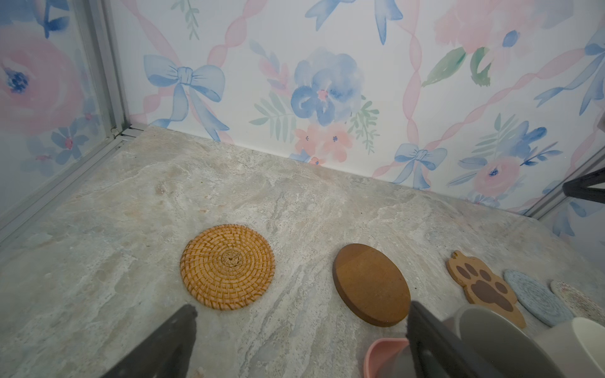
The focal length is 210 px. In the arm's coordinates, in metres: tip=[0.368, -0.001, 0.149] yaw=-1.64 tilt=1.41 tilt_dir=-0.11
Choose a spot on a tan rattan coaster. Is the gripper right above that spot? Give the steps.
Tan rattan coaster: pixel (227, 261)
Going straight down, the gripper lands: below the image
Error right in the image ≈ -0.048 m
Error up in the image ≈ 0.115 m
Image right, in the arm's axes = (cos(yaw), sin(yaw)) = (cos(-1.64), sin(-1.64)) = (-0.069, -0.998)
Image up, in the arm's axes = (-sin(yaw), cos(yaw)) = (0.998, -0.069)
Move = error right * image right + error up * image up = -0.048 * (-0.069, -0.998) + 0.115 * (0.998, -0.069) = (0.118, 0.040) m
Goal = tip + move = (0.368, -0.001) + (0.118, 0.040) = (0.486, 0.039) m
Length of the move = sqrt(0.118^2 + 0.040^2) = 0.125 m
Lined up (within 0.02 m)? 0.125 >= 0.02, so no
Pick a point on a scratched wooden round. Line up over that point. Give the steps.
Scratched wooden round: pixel (370, 282)
Going straight down, the gripper lands: below the image
Error right in the image ≈ 0.138 m
Error up in the image ≈ 0.117 m
Image right, in the arm's axes = (cos(yaw), sin(yaw)) = (cos(-1.64), sin(-1.64)) = (-0.069, -0.998)
Image up, in the arm's axes = (-sin(yaw), cos(yaw)) = (0.998, -0.069)
Move = error right * image right + error up * image up = 0.138 * (-0.069, -0.998) + 0.117 * (0.998, -0.069) = (0.107, -0.146) m
Goal = tip + move = (0.368, -0.001) + (0.107, -0.146) = (0.475, -0.147) m
Length of the move = sqrt(0.107^2 + (-0.146)^2) = 0.181 m
Lined up to begin with (within 0.02 m)? 0.181 >= 0.02, so no
